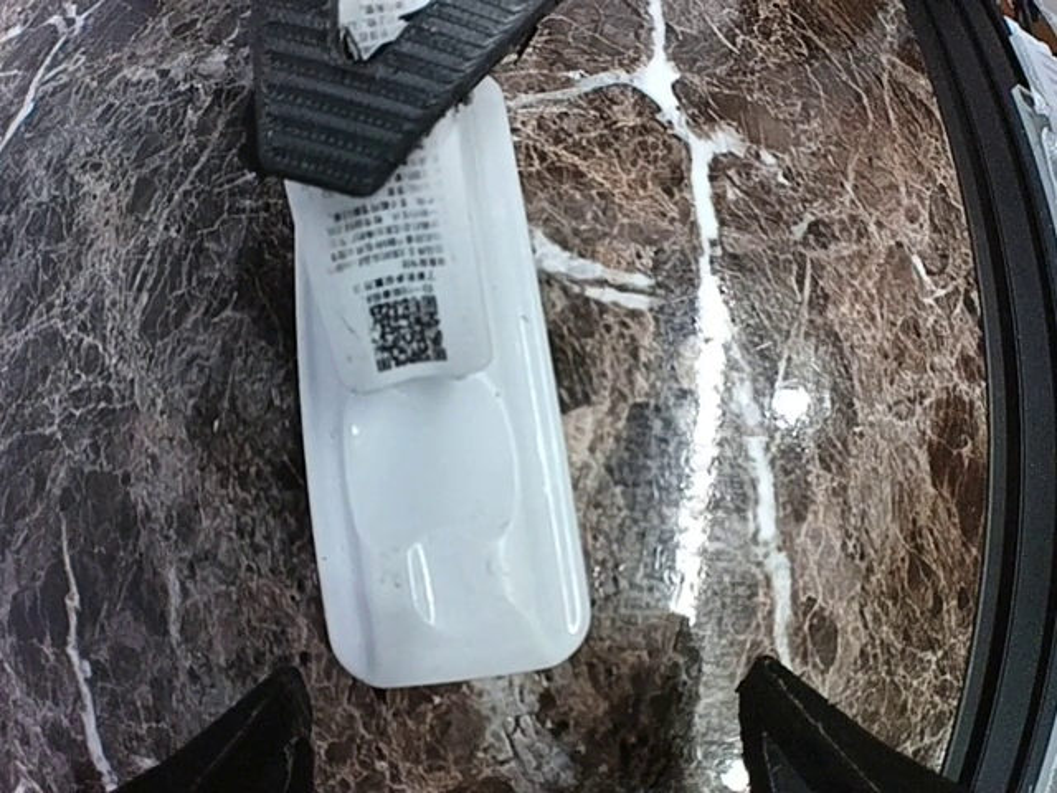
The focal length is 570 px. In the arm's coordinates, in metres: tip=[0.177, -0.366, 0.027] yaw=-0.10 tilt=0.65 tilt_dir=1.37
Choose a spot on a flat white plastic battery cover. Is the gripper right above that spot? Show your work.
Flat white plastic battery cover: pixel (430, 479)
Spot straight below the gripper: (522, 678)
Offset right in the picture ≈ -0.016 m
Offset up in the picture ≈ 0.041 m
Picture right, in the arm's axes = (cos(yaw), sin(yaw)) = (cos(-0.10), sin(-0.10)) = (0.995, -0.100)
Picture up, in the arm's axes = (-sin(yaw), cos(yaw)) = (0.100, 0.995)
Move = offset right × picture right + offset up × picture up = -0.016 × (0.995, -0.100) + 0.041 × (0.100, 0.995) = (-0.012, 0.042) m
Target = tip + move = (0.177, -0.366) + (-0.012, 0.042) = (0.165, -0.324) m
Length of the move = √((-0.012)² + 0.042²) = 0.044 m
Lined up (within 0.02 m)? 0.044 ≥ 0.02, so no
